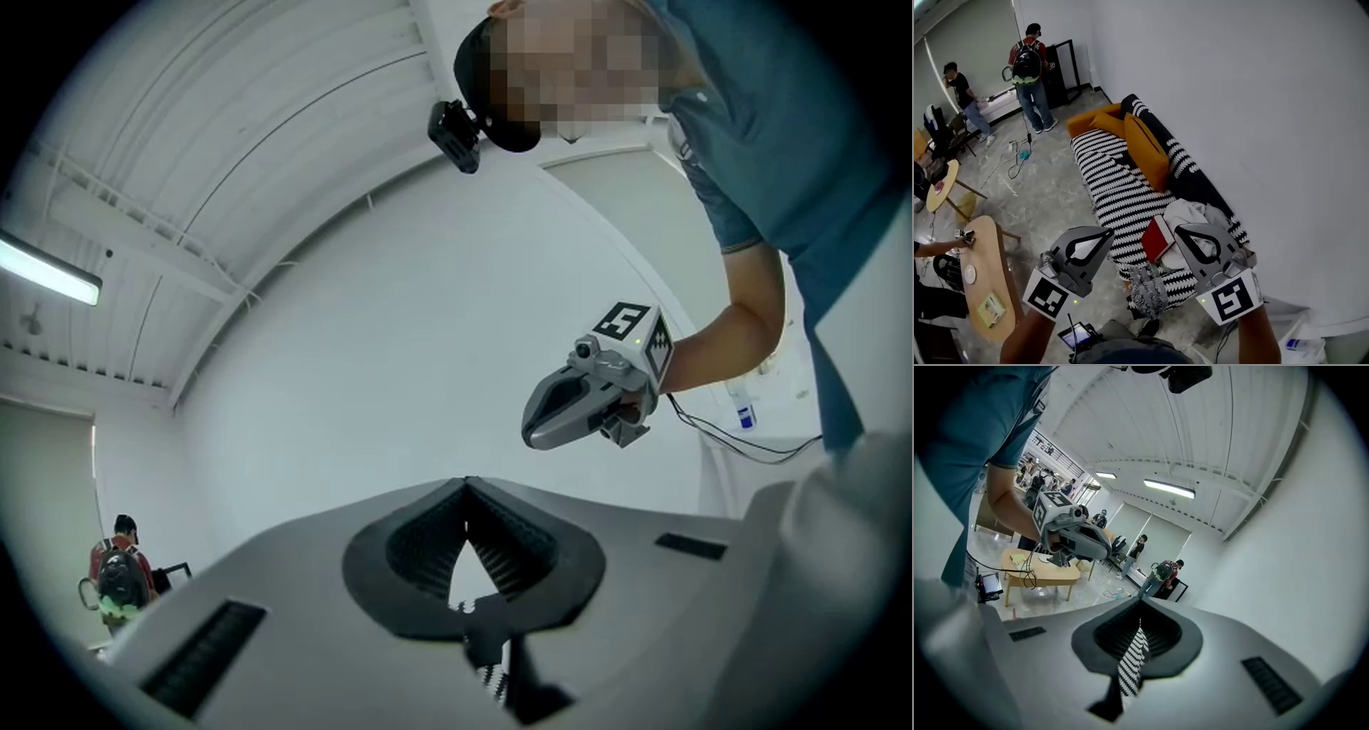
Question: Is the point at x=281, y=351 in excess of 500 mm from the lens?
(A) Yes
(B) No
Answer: (A) Yes

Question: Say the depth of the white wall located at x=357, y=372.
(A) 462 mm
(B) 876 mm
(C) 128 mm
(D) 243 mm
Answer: (B) 876 mm

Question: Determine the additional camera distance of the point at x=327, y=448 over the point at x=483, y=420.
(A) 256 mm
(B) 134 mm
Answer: (B) 134 mm

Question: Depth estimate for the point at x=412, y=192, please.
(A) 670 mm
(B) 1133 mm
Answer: (B) 1133 mm

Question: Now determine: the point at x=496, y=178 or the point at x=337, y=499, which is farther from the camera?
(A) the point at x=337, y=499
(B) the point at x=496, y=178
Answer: (B) the point at x=496, y=178

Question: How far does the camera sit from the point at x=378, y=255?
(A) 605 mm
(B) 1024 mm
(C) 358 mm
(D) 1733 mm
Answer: (B) 1024 mm

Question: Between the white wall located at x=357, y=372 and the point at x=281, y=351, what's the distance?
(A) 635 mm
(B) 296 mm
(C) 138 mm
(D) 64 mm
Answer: (A) 635 mm

